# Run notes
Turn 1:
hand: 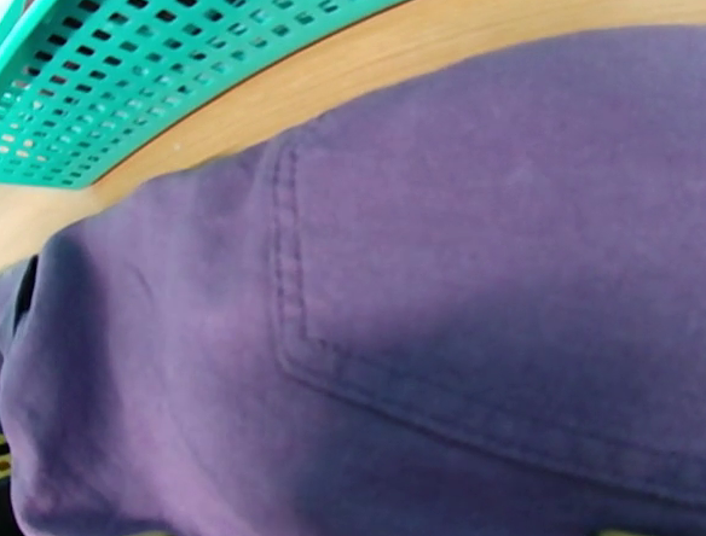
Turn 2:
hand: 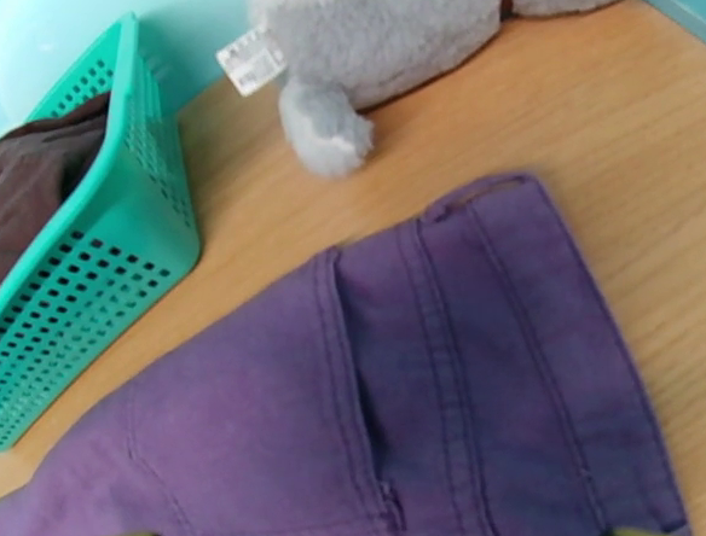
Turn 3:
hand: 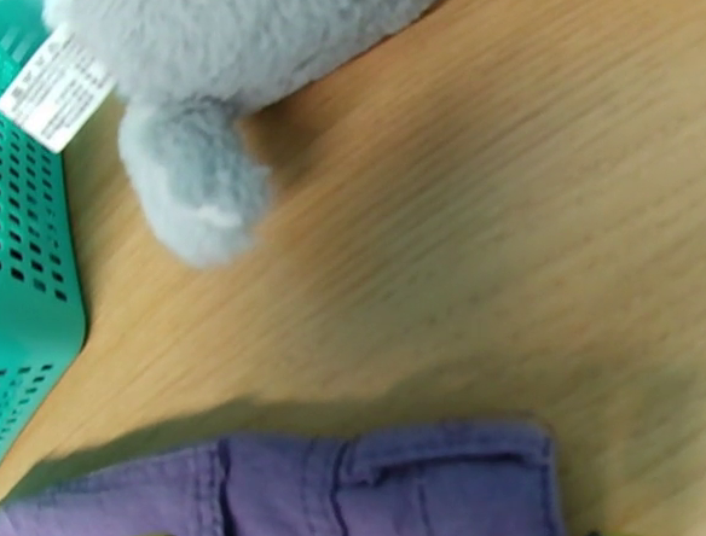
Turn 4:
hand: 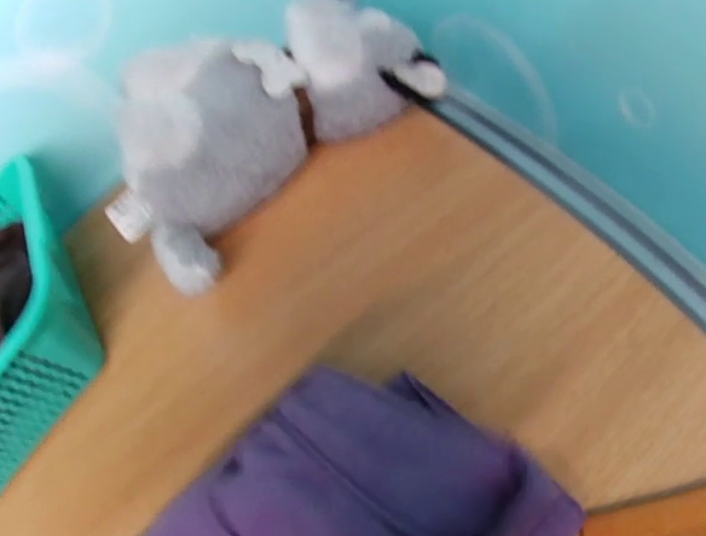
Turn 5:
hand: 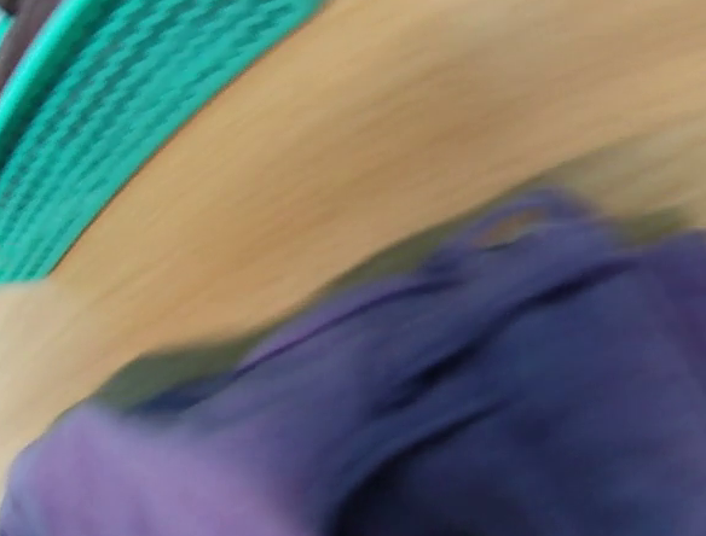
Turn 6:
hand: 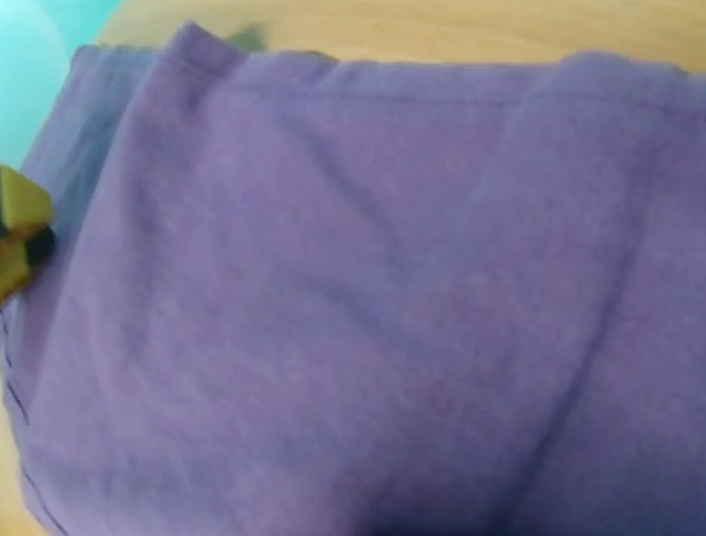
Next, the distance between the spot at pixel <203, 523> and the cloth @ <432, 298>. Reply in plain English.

From the spot at pixel <203, 523> to the cloth @ <432, 298> it is 3.4 inches.

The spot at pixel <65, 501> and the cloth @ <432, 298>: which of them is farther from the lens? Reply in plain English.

Of the pair the spot at pixel <65, 501> and the cloth @ <432, 298>, the one farther out is the spot at pixel <65, 501>.

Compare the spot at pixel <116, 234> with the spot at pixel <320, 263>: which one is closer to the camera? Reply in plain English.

Of the spot at pixel <116, 234> and the spot at pixel <320, 263>, nearest the camera position is the spot at pixel <320, 263>.

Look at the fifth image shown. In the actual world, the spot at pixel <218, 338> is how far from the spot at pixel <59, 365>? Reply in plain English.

The Euclidean distance from the spot at pixel <218, 338> to the spot at pixel <59, 365> measures 6.4 inches.

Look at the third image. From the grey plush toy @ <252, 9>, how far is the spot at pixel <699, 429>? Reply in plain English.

Between the grey plush toy @ <252, 9> and the spot at pixel <699, 429>, the distance is 5.7 inches.

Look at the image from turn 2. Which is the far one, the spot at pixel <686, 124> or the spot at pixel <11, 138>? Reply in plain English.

Comparing how far the spot at pixel <686, 124> and the spot at pixel <11, 138> are from the camera, the farther is the spot at pixel <11, 138>.

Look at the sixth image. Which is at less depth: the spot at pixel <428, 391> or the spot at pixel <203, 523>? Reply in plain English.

From the camera's viewpoint, the closer of the spot at pixel <428, 391> and the spot at pixel <203, 523> is the spot at pixel <428, 391>.

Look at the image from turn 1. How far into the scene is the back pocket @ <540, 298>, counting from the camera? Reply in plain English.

Looking through the camera, the back pocket @ <540, 298> is about 4.0 inches away.

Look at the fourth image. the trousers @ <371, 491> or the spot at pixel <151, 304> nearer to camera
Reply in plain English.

Of the trousers @ <371, 491> and the spot at pixel <151, 304>, nearest the camera position is the trousers @ <371, 491>.

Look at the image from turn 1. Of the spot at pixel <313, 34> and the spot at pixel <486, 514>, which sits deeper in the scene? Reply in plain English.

Ranking the spot at pixel <313, 34> and the spot at pixel <486, 514> by depth, the farther comes out as the spot at pixel <313, 34>.

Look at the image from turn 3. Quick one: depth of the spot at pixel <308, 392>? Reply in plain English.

The spot at pixel <308, 392> appears at a camera distance of 5.8 inches.

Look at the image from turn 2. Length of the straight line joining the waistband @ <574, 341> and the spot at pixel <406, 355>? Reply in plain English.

In the real scene, the waistband @ <574, 341> and the spot at pixel <406, 355> are separated by 2.4 inches, point to point.

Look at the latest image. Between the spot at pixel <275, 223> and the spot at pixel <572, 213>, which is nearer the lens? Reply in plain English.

Comparing how far the spot at pixel <572, 213> and the spot at pixel <275, 223> are from the camera, the nearer is the spot at pixel <572, 213>.

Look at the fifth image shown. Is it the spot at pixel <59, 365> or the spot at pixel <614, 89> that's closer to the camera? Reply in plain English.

Weighing the spot at pixel <59, 365> against the spot at pixel <614, 89> for camera distance, the nearer is the spot at pixel <614, 89>.

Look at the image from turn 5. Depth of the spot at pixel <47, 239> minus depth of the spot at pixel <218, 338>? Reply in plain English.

The difference in camera distance, the spot at pixel <47, 239> minus the spot at pixel <218, 338>, is 2.8 inches.

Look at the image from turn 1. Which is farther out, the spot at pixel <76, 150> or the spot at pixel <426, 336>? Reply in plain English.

Between the spot at pixel <426, 336> and the spot at pixel <76, 150>, the one that lies farther from the camera is the spot at pixel <76, 150>.

